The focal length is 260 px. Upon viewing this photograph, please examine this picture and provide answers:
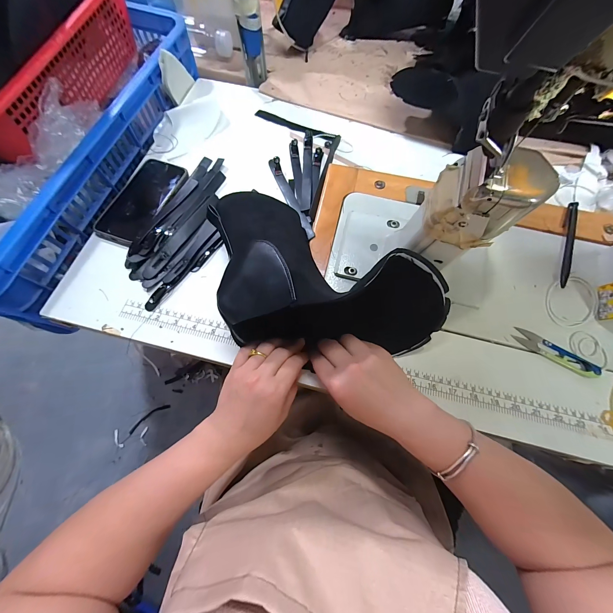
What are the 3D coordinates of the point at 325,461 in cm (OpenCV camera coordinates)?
(2.4, 20.3, 34.6)

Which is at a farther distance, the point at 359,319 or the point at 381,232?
the point at 381,232

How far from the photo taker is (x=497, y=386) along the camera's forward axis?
326mm

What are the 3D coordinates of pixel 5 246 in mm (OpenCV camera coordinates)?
(-364, -73, 319)

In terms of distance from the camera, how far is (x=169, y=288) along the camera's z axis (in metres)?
0.360

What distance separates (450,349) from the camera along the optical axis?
0.341 m

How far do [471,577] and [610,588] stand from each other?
9.9 centimetres

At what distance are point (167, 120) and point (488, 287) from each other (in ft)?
1.960

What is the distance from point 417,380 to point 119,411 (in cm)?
110.2

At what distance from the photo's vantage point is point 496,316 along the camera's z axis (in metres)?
0.356

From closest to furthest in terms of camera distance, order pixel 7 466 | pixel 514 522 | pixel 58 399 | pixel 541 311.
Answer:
pixel 514 522, pixel 541 311, pixel 7 466, pixel 58 399

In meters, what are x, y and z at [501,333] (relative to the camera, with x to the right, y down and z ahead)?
(0.261, 0.037, 0.352)

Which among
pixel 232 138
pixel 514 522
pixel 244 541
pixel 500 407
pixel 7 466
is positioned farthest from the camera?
pixel 7 466

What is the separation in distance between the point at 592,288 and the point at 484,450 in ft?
0.993

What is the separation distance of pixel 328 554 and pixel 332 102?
2.156 ft

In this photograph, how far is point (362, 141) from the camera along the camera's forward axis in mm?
473

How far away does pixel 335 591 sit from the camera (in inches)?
6.71

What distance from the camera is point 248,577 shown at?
15.9 centimetres

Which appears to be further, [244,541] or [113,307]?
[113,307]

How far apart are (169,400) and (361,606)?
101.5cm

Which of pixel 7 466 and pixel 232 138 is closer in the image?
pixel 232 138

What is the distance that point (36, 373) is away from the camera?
3.461 ft

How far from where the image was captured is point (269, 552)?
17.9 centimetres
